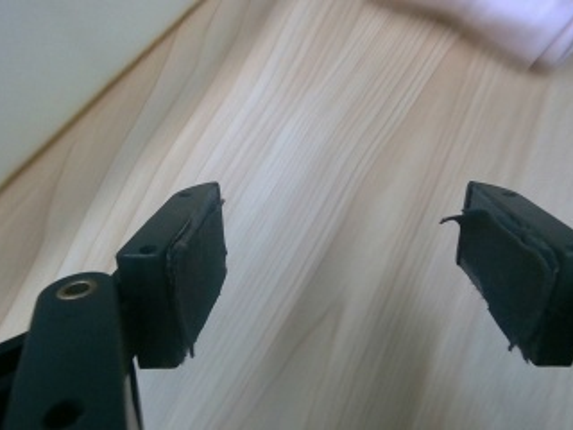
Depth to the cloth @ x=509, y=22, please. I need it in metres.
About 0.162 metres
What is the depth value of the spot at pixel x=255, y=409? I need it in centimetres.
About 11.9 centimetres
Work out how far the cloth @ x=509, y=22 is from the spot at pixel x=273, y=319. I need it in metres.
About 0.160 metres
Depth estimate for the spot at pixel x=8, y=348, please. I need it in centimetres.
About 6.9 centimetres
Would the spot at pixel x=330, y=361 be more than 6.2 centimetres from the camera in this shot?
Yep
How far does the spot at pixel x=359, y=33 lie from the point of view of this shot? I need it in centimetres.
About 18.3 centimetres
